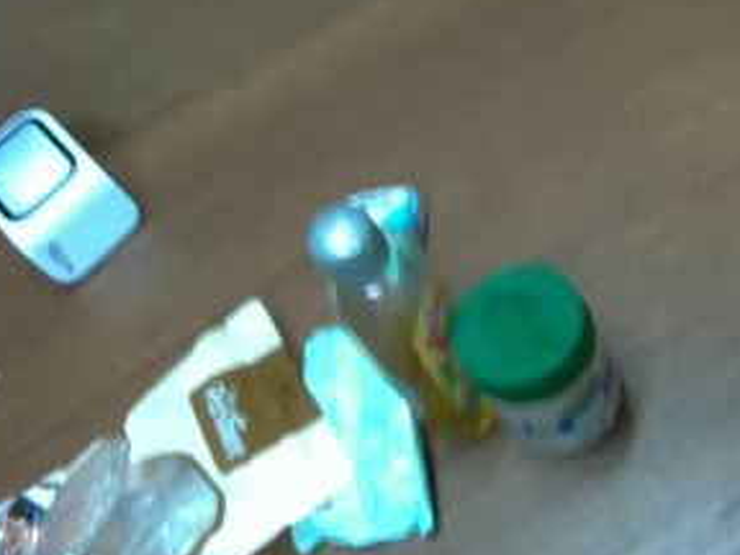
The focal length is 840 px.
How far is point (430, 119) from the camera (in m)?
0.63
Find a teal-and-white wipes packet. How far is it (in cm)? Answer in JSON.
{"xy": [376, 515], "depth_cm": 43.7}
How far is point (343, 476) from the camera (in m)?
0.45
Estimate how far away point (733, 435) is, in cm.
40.2
